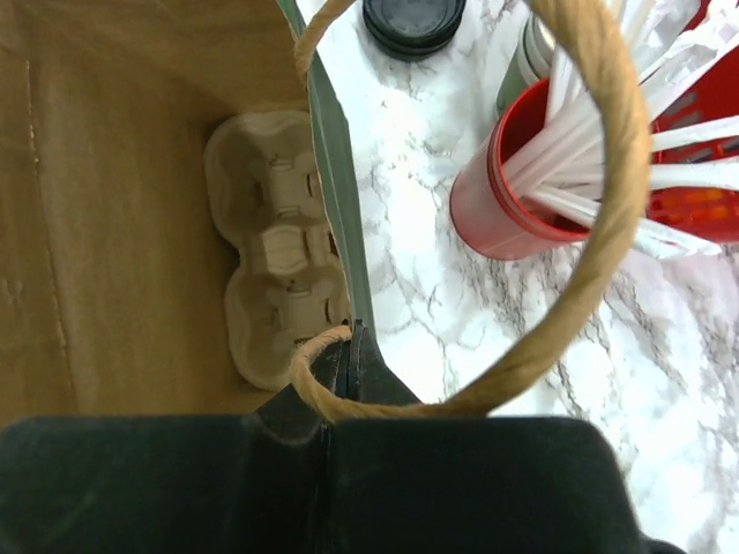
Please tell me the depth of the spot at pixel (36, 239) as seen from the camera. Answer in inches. 7.4
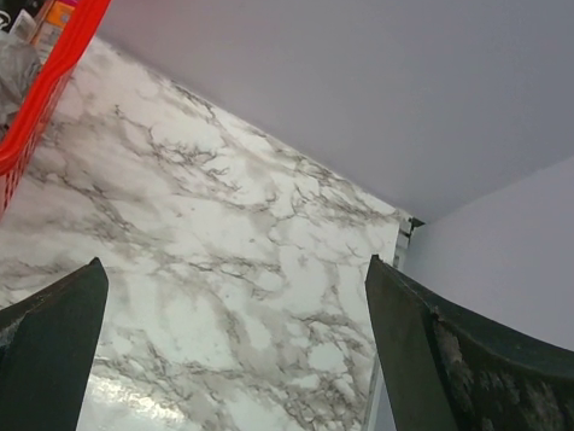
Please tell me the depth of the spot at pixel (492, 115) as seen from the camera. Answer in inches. 22.7
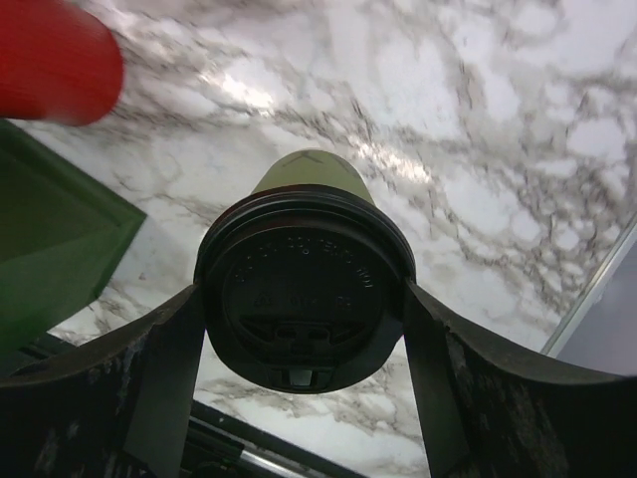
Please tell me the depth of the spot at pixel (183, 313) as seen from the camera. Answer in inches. 4.7
